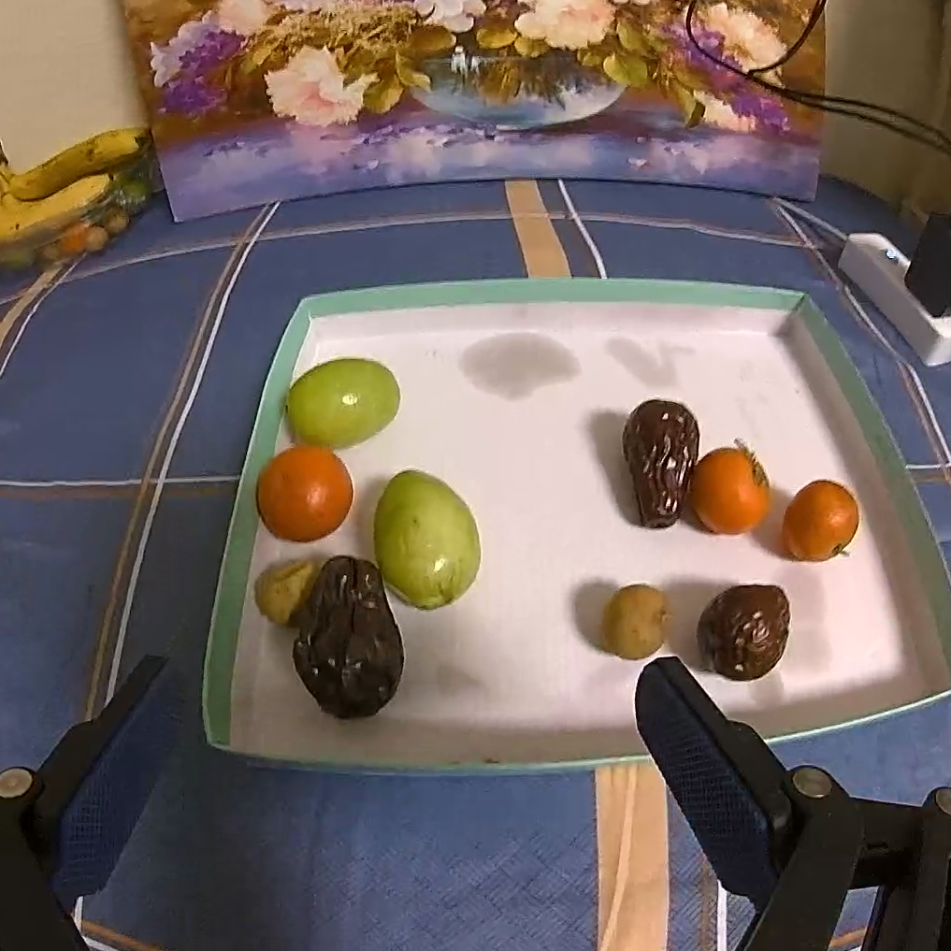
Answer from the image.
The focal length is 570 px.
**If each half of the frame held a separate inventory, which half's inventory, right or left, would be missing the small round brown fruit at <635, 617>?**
left

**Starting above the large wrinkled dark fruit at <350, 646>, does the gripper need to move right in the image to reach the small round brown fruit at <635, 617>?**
yes

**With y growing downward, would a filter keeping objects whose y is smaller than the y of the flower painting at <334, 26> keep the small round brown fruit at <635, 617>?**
no

